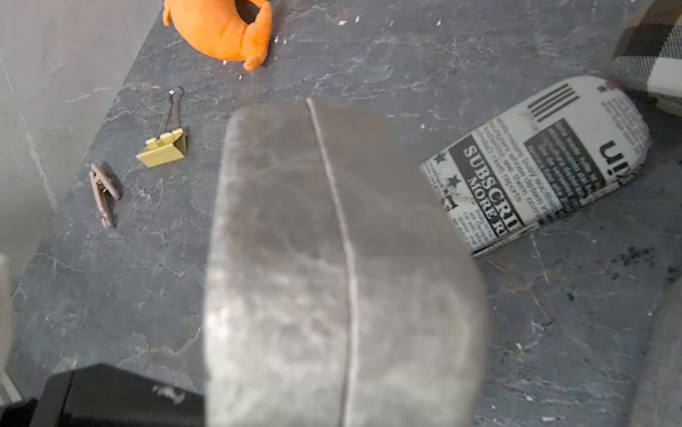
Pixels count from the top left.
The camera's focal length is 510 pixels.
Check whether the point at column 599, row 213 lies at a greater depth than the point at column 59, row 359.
No.

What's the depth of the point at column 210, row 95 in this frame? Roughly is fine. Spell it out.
Four hundred ninety millimetres.

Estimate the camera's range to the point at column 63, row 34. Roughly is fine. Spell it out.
Five hundred sixty-two millimetres.

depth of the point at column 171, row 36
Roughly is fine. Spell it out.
Five hundred fifty-one millimetres.

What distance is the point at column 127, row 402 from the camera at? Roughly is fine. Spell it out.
One hundred sixty-three millimetres.

